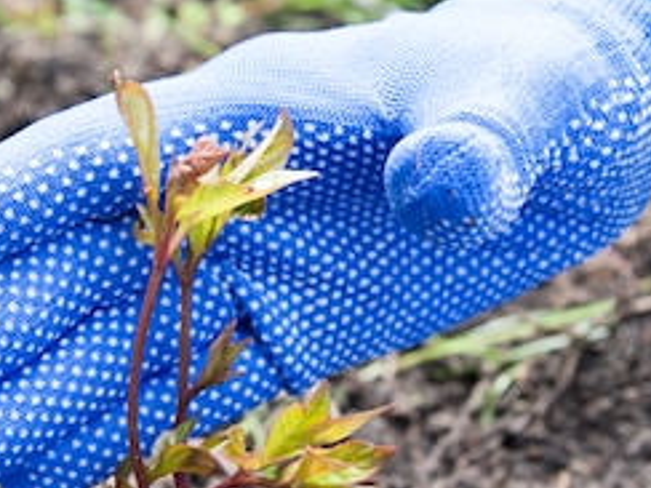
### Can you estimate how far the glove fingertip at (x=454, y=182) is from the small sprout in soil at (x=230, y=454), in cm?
7.0 centimetres.

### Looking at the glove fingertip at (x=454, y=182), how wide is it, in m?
0.024 metres.

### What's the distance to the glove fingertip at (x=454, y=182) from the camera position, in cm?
55.6 centimetres.

